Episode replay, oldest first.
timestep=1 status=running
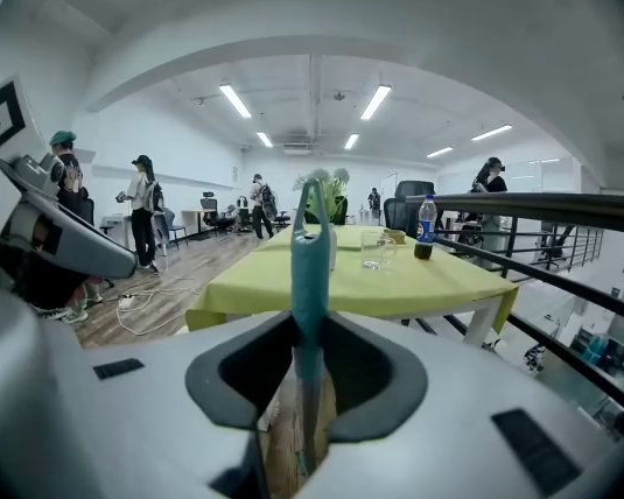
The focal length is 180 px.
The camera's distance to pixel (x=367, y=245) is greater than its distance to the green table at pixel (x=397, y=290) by 0.1 meters.
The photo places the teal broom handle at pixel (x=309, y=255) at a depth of 0.1 meters.
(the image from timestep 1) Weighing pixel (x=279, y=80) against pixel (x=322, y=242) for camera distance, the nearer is pixel (x=322, y=242).
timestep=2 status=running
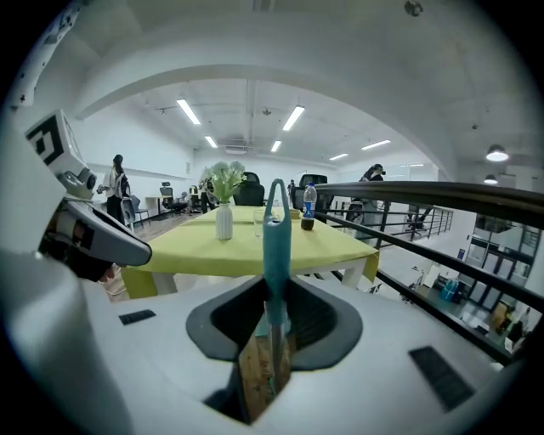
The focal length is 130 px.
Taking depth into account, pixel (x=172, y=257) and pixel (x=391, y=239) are 0.8 meters apart.
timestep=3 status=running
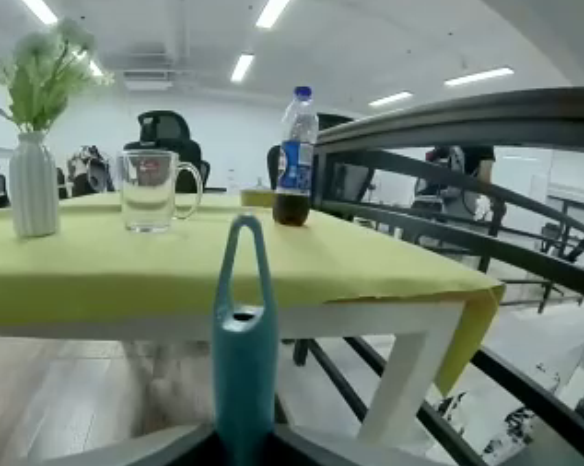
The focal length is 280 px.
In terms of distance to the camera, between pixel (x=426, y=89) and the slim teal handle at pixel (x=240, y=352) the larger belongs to pixel (x=426, y=89).
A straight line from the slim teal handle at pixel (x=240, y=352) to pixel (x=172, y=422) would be 1.0 meters long.
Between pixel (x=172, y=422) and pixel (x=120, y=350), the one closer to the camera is pixel (x=172, y=422).
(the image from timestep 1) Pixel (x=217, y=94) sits 2.5 meters from the camera.
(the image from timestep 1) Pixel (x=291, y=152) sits 5.5 meters from the camera.
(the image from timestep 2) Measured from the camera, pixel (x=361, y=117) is 2.8 meters away.
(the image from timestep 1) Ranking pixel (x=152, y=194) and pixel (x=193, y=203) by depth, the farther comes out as pixel (x=193, y=203).
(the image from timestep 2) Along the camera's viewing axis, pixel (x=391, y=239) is 0.4 meters out.
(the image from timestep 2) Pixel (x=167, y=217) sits 3.6 meters from the camera.
